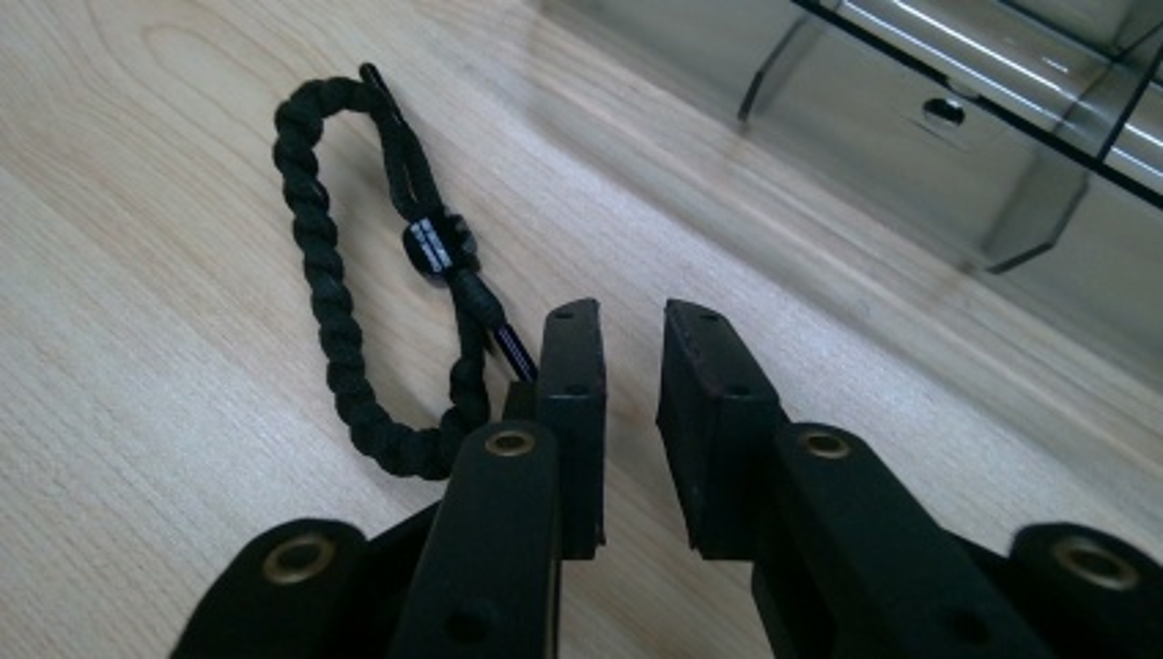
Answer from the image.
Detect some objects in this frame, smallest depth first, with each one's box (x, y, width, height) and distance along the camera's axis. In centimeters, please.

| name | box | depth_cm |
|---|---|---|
| black braided cord loop | [274, 77, 217, 404] | 10.5 |
| clear plastic container | [560, 0, 603, 390] | 13.5 |

